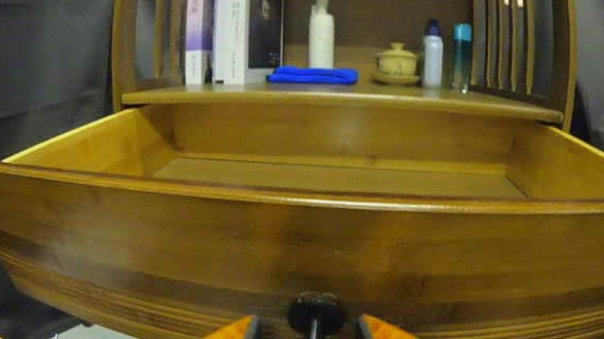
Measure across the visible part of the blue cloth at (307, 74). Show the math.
Physical size ~ 13.7 cm
Edges: (273, 73), (357, 77)
Size in pixels = sqrt((357 - 273)**2 + (77 - 73)**2) = 84 px
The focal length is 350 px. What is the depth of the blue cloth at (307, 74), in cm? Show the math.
Distance = focal length * physical size / size in pixels = 350 * 13.7 / 84 = 57.1 cm
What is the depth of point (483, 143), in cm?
43.4
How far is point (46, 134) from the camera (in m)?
0.753
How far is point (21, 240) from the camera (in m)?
0.192
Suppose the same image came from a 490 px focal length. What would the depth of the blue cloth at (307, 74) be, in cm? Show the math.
Distance = focal length * physical size / size in pixels = 490 * 13.7 / 84 = 79.9 cm
